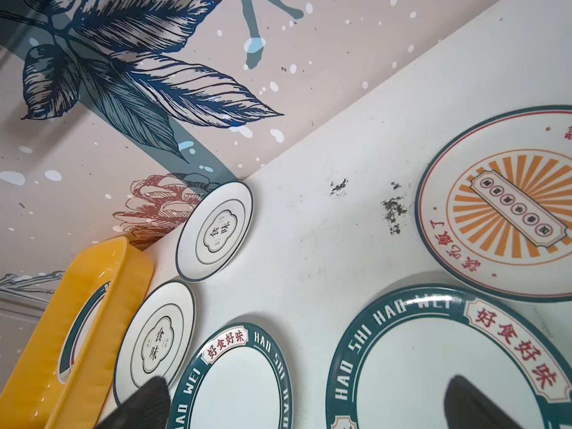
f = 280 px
Query: Which lateral side of the fingertips, as seen in the photo, is the lettered green-rimmed plate seen at (x=229, y=422) on?
Result: left
Query: Left or right: which way does the lettered green-rimmed plate seen at (x=229, y=422) travel to reach the round white green-rimmed plate seen at (x=429, y=333) in this shot?
Result: right
Query: Vertically in the image, from the lettered green-rimmed plate seen at (x=229, y=422) to the round white green-rimmed plate seen at (x=429, y=333): up or down?
Result: up
